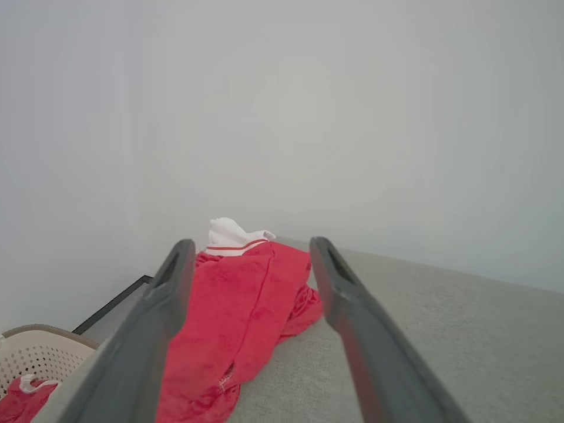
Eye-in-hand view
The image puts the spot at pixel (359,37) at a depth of 0.555 m.
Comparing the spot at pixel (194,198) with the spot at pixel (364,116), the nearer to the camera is the spot at pixel (364,116).
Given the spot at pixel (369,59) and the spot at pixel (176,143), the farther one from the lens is the spot at pixel (176,143).
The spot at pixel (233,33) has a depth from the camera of 0.603 m.
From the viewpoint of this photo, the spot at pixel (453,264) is 0.661 m away.
